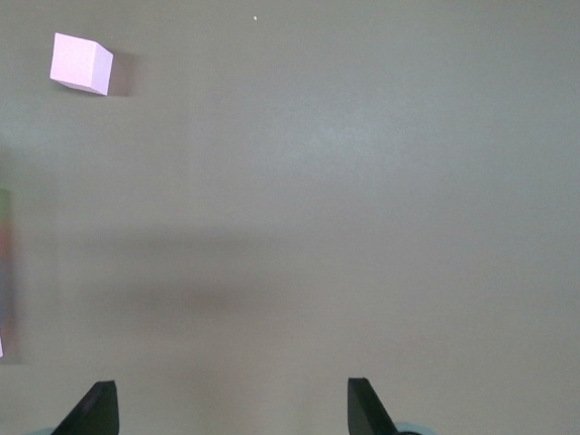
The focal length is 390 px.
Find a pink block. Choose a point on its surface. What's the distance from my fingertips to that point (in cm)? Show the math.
Where the fingertips would meet: at (233, 386), depth ≈ 16.4 cm
Pink block: at (82, 63), depth ≈ 54.6 cm
Forward = object depth - fingertip depth = 54.6 - 16.4 = 38.2 cm
Right of the fingertips ≈ -23.8 cm
Down from the fingertips ≈ -31.5 cm
Distance = sqrt(forward^2 + right^2 + down^2) = sqrt(38.2^2 + (-23.8)^2 + (-31.5)^2) = 54.9 cm
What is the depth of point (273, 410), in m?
0.691
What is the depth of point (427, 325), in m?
0.655
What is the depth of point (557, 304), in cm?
64.1
